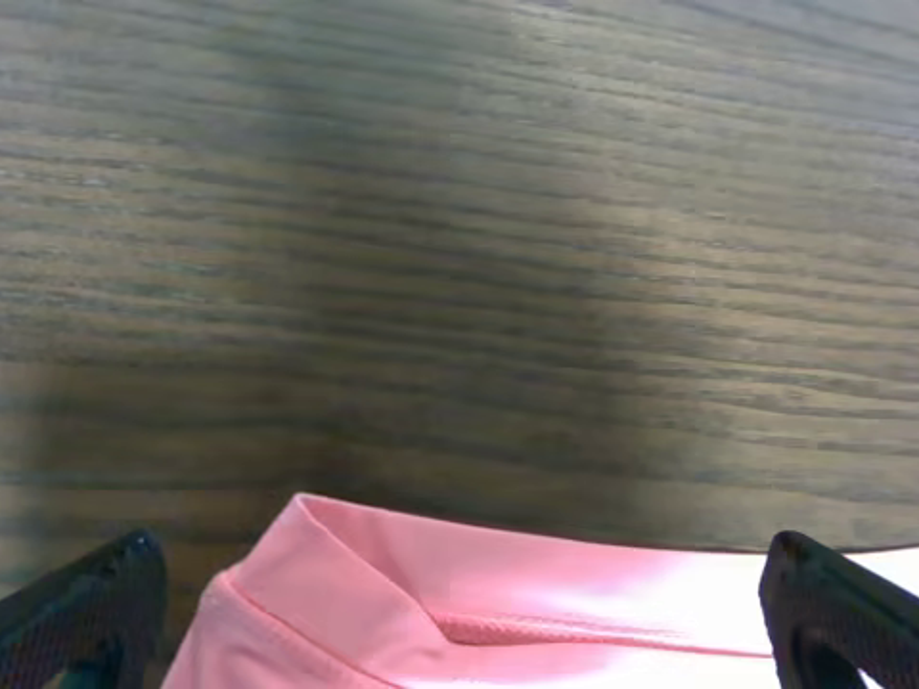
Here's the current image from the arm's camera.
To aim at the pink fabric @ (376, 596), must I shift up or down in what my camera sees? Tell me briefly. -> That's a move down.
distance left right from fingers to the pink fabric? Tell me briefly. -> About 14 millimeters left.
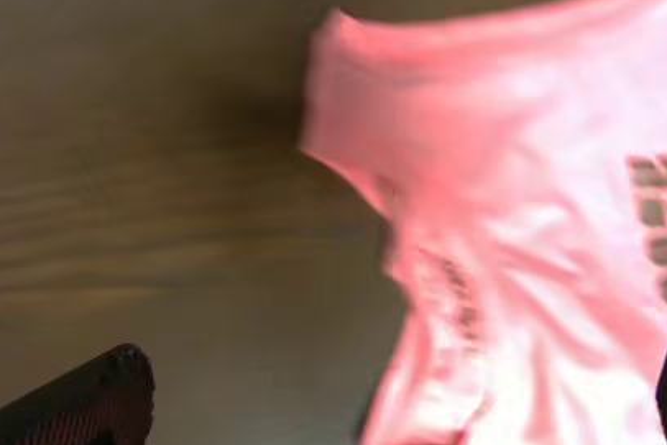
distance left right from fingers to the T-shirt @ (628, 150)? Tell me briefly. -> About 133 millimeters right.
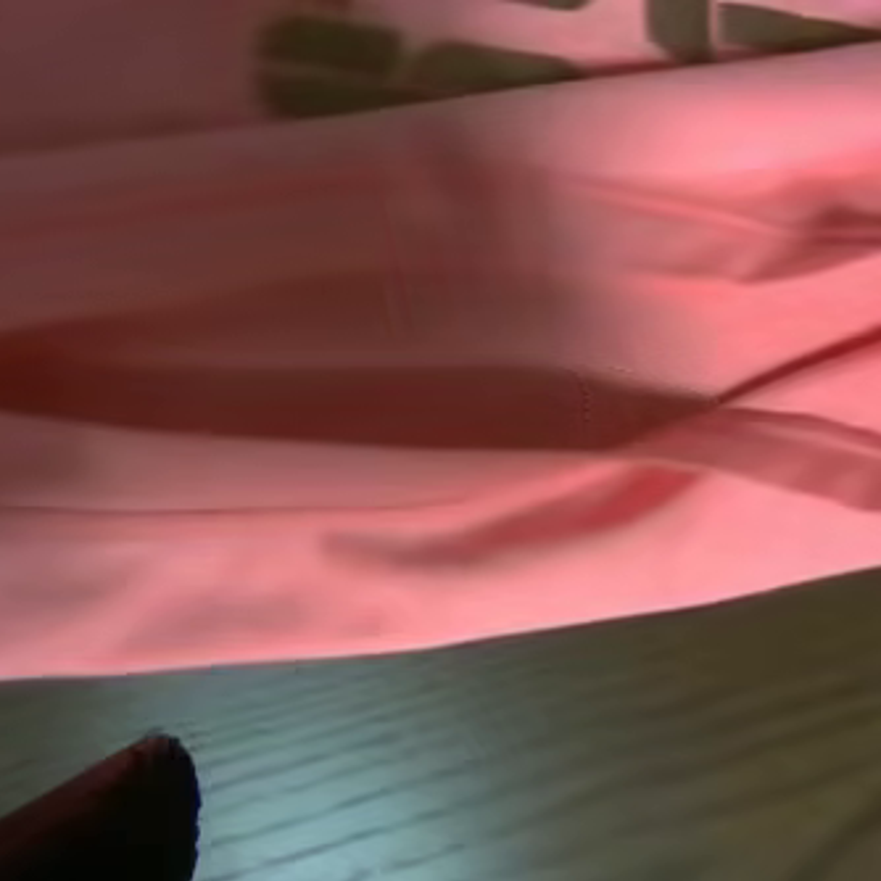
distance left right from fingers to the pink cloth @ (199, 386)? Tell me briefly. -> About 61 millimeters left.
